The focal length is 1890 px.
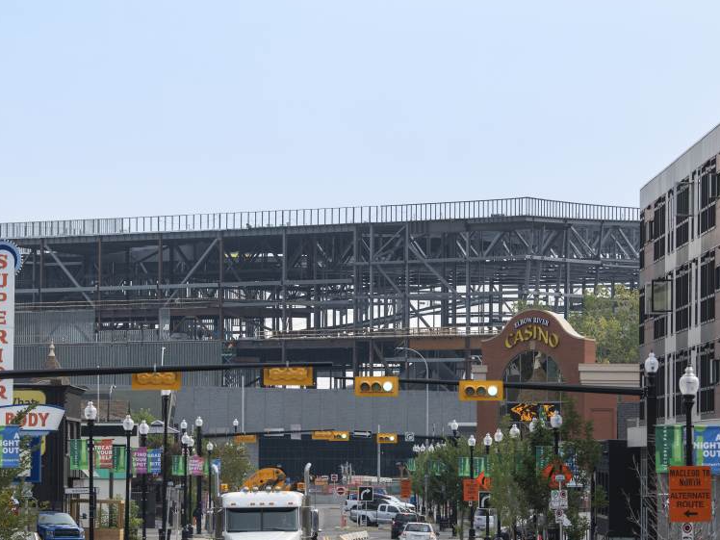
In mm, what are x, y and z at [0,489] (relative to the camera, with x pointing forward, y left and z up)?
(48201, 9223, -5628)

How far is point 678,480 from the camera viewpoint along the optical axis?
1854 inches

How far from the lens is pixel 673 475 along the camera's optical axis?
1863 inches

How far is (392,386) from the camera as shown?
230ft

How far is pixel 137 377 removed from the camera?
2673 inches

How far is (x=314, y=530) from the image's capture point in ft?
217

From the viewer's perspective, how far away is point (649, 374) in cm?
5760

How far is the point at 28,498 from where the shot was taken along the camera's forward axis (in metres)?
54.6

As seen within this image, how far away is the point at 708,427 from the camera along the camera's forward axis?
195 feet

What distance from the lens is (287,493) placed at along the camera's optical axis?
184 ft
